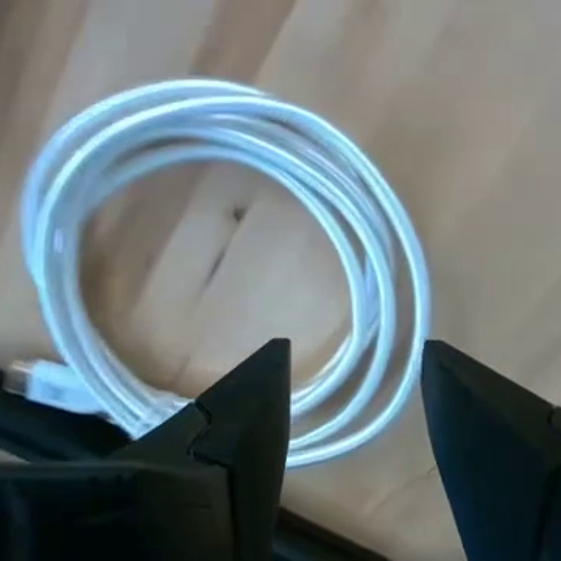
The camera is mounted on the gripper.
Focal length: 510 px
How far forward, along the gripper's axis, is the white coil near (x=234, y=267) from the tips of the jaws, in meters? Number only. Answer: 0.095
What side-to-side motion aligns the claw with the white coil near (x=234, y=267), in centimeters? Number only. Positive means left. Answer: +4.2
